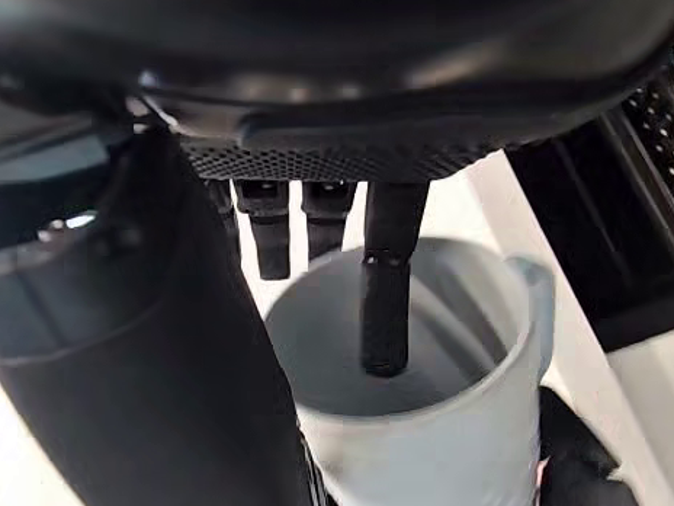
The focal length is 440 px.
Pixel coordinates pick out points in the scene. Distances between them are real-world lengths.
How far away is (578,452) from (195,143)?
0.578ft

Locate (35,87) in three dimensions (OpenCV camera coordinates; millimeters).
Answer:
(-32, -18, 44)

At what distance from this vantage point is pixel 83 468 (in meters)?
0.06

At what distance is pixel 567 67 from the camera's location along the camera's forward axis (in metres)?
0.05

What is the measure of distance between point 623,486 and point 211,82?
188 mm

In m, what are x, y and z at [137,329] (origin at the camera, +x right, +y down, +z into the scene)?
(-0.025, 0.010, 0.053)

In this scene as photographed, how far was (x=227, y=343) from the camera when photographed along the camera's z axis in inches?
2.54

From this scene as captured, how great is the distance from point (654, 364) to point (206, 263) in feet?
1.54

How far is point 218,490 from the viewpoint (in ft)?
0.23

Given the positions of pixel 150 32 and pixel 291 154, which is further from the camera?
pixel 291 154

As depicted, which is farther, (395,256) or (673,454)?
(673,454)

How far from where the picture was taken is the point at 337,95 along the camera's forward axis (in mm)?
52

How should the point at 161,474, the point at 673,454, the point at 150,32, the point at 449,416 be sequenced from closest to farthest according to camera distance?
the point at 150,32 → the point at 161,474 → the point at 449,416 → the point at 673,454

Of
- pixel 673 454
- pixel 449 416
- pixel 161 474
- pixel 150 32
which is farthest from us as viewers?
pixel 673 454

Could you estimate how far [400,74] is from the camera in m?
0.05

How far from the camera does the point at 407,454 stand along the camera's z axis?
0.12 m

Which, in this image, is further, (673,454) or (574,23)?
(673,454)

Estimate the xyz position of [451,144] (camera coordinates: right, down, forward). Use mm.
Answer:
(16, -16, 67)

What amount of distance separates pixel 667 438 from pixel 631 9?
471mm

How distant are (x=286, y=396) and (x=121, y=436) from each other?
3.1 cm

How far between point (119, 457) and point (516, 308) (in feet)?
0.37

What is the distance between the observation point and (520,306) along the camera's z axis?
0.438 ft

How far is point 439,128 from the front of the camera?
5.9 cm
